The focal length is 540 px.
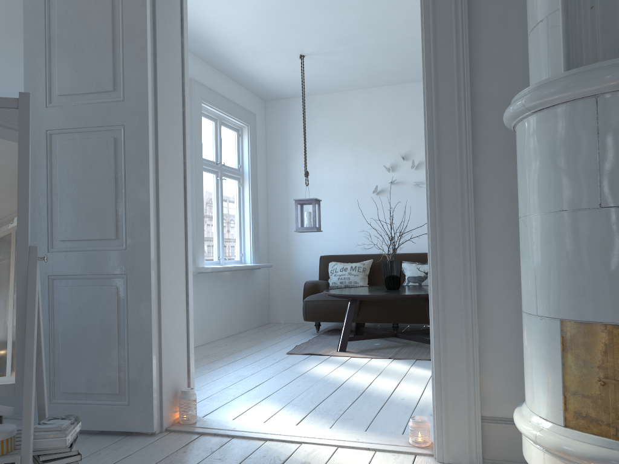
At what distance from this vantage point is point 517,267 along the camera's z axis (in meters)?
2.10

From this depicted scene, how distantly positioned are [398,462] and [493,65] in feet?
5.35

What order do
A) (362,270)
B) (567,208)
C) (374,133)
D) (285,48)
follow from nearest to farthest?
(567,208), (285,48), (362,270), (374,133)

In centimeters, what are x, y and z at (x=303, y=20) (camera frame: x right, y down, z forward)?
(-5, -186, 450)

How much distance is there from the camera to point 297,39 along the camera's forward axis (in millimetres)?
4899

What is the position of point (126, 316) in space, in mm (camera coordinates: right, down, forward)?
(-873, 358, 2559)

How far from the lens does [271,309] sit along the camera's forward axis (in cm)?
674

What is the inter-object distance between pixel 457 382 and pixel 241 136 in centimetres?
466

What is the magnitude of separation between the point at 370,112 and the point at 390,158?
2.02ft

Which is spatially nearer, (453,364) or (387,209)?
(453,364)

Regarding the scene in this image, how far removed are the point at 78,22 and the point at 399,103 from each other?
4.26 metres

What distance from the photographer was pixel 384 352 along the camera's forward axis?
4.51m

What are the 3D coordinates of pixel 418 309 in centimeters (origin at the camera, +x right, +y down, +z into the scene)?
(105, 65, 517)

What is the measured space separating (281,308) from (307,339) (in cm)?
139

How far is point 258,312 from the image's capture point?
253 inches

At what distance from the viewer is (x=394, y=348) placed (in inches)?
184

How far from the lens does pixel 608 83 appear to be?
56.4 inches

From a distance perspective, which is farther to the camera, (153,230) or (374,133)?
(374,133)

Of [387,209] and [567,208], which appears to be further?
[387,209]

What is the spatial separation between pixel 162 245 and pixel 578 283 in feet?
6.11

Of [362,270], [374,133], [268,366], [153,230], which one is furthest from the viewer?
[374,133]

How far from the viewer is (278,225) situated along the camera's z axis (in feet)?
22.1

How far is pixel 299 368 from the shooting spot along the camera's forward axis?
156 inches
